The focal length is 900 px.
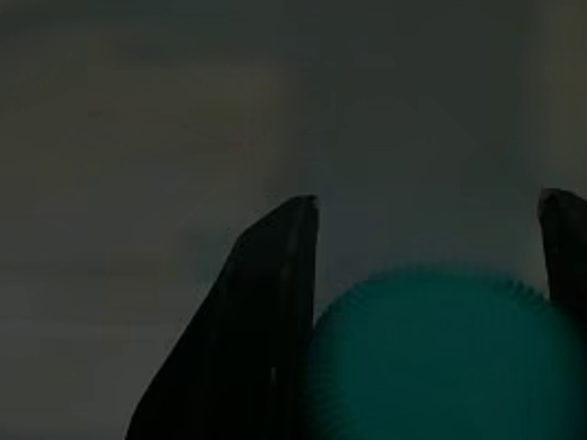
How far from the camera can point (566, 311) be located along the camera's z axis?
8.7cm

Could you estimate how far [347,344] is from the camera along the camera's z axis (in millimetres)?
84

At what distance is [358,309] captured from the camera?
0.285ft

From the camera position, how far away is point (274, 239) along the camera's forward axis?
93 mm

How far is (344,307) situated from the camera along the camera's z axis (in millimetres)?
88

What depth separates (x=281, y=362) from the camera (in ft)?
0.261

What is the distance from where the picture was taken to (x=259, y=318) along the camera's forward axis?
0.082 metres

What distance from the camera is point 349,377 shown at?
0.266 ft
